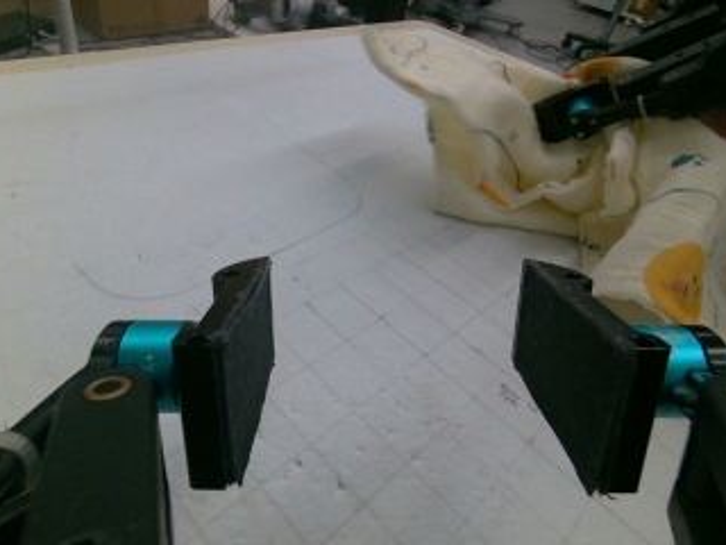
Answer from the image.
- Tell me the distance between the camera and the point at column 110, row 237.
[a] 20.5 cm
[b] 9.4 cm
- [a]
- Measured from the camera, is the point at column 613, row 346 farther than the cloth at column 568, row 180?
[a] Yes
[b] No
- [b]
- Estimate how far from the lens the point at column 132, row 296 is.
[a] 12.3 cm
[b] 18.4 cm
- [b]
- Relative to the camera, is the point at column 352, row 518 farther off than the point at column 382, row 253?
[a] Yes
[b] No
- [b]
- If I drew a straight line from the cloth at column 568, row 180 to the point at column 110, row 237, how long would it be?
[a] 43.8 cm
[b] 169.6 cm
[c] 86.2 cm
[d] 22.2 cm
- [d]
